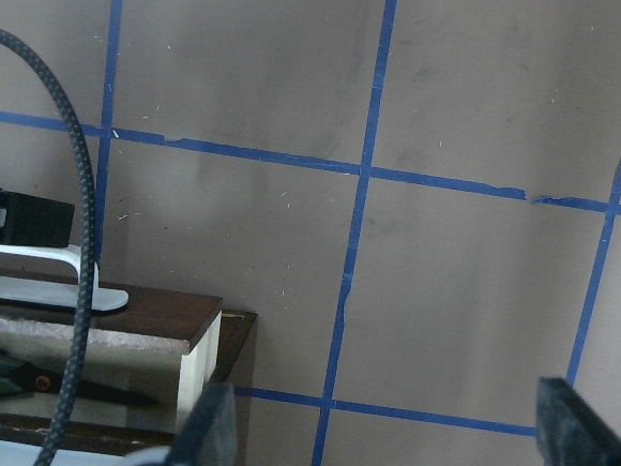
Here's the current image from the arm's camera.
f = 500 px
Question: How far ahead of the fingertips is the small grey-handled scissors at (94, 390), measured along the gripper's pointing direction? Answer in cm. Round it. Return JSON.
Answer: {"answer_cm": 18}

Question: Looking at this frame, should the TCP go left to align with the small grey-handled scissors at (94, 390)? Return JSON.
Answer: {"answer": true}

